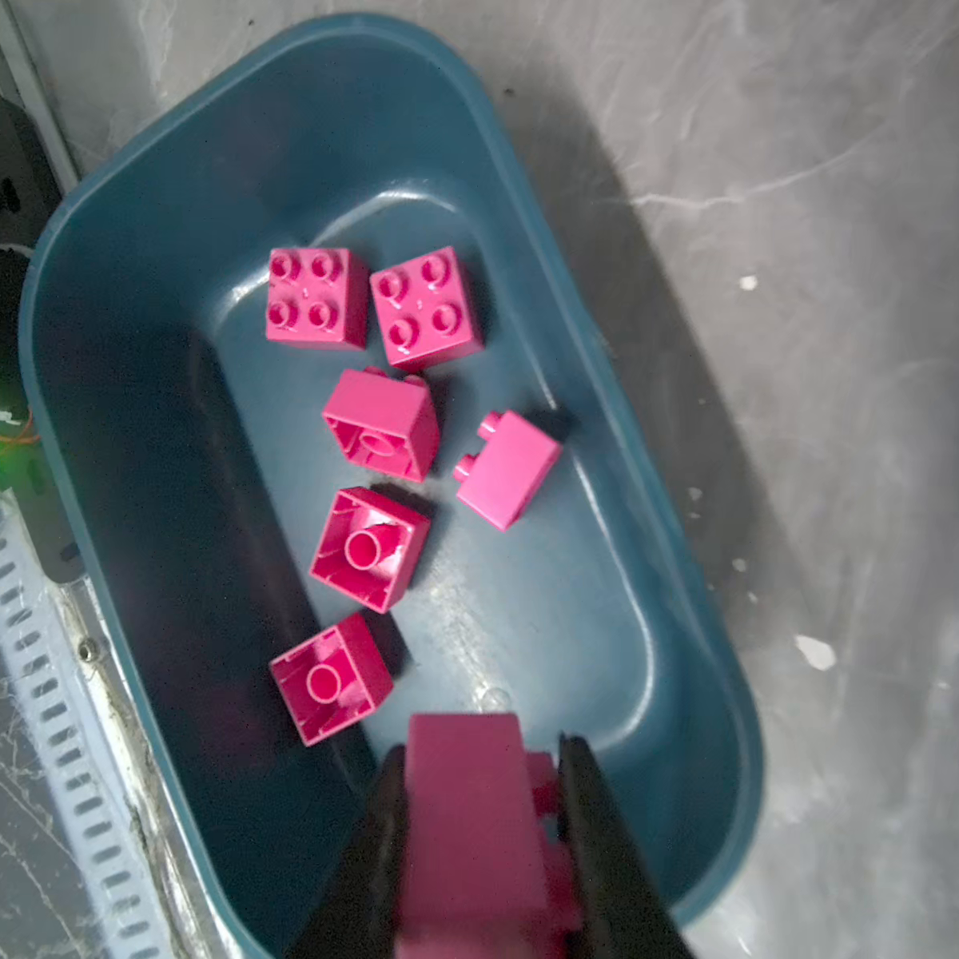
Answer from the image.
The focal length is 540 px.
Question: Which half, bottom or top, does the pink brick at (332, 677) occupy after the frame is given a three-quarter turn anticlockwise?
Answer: top

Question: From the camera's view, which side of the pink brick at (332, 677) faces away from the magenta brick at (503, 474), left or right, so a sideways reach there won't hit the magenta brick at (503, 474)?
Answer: left

